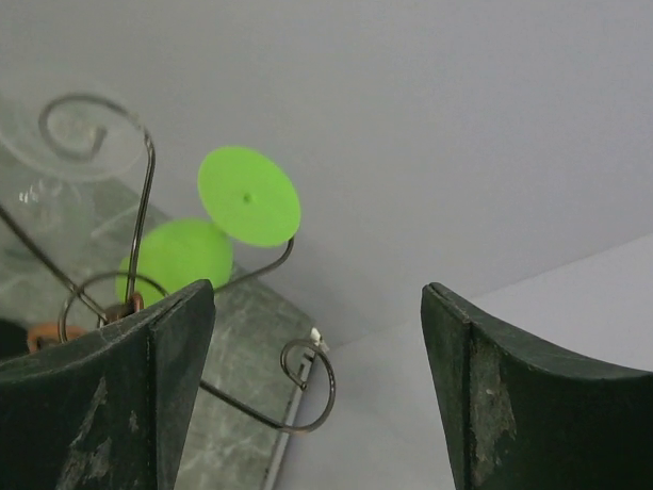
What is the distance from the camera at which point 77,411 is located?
72 mm

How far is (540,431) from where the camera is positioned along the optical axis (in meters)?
0.063

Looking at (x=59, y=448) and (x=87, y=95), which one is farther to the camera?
(x=87, y=95)

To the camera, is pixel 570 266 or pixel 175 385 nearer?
pixel 175 385

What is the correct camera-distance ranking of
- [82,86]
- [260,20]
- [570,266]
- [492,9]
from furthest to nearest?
1. [570,266]
2. [260,20]
3. [492,9]
4. [82,86]

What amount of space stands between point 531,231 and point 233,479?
1.520 feet

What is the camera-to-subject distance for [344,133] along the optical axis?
434 mm

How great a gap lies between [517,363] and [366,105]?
365mm

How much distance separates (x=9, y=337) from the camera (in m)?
0.425

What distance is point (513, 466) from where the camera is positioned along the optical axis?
7.4 centimetres

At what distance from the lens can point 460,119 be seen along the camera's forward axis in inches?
15.13

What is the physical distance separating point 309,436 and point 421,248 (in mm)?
321

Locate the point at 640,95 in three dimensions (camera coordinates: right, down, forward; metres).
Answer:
(0.250, -0.119, 0.323)

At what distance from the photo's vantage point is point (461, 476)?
10.4 centimetres

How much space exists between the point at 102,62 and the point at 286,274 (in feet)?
1.174

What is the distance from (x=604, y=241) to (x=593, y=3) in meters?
0.233

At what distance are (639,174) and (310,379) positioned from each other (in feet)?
1.731

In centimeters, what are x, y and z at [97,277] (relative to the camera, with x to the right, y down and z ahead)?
(-28.1, 4.0, 51.6)

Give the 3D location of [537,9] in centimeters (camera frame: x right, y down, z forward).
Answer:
(15.8, -17.6, 30.4)

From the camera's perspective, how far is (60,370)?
0.239 ft

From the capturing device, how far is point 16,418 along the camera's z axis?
59 millimetres

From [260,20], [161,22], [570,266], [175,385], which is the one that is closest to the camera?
[175,385]

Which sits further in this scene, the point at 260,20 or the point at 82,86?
the point at 260,20
